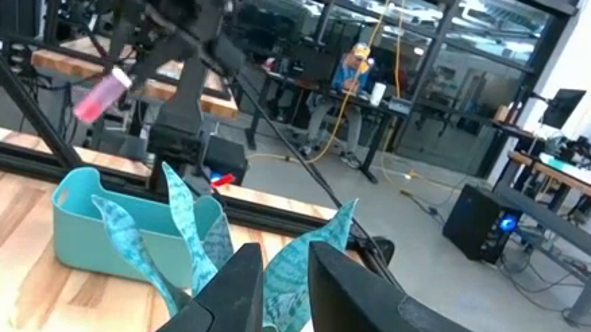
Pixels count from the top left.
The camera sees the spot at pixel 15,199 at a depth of 58.6 centimetres.
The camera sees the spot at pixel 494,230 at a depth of 335.8 centimetres.
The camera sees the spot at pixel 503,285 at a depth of 314.2 centimetres.
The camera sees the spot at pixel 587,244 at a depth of 299.0 centimetres.
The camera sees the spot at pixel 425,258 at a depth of 316.7 centimetres.
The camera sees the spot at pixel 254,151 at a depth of 435.0 centimetres.
